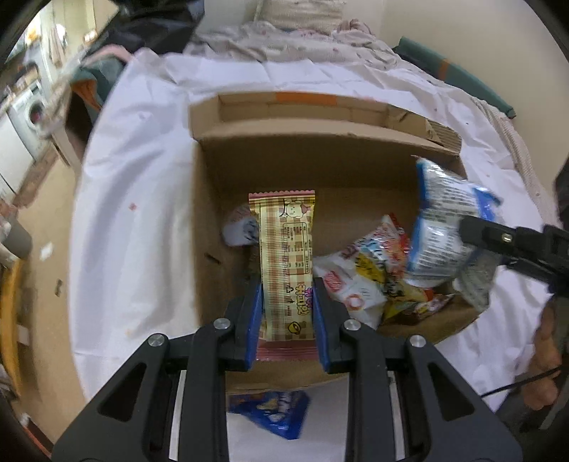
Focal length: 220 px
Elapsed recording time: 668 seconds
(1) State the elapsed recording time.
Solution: 668 seconds
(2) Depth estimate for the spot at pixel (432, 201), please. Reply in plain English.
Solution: The photo places the spot at pixel (432, 201) at a depth of 129 mm.
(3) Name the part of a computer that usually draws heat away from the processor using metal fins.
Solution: The heat sink
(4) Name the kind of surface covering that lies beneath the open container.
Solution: A creased white cloth
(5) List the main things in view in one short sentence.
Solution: There is an open cardboard box with colourful packets in it, a packet held between black gripper fingers, a blue packet, a white cloth and another black gripper at the right.
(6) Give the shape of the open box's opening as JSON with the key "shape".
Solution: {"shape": "rectangular"}
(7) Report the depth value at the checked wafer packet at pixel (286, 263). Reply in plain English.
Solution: The range from the camera to the checked wafer packet at pixel (286, 263) is 112 mm.
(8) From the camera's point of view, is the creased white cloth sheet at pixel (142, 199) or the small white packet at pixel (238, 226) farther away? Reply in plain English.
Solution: Between the creased white cloth sheet at pixel (142, 199) and the small white packet at pixel (238, 226), the one that lies farther from the camera is the creased white cloth sheet.
